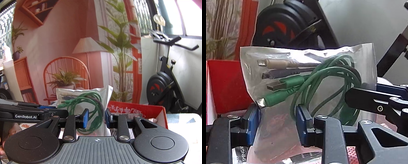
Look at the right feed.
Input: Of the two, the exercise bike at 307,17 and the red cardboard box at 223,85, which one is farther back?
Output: the exercise bike
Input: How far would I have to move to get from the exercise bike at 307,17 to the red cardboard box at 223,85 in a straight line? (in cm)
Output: 83.2 cm
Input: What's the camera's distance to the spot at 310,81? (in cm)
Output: 17.0 cm
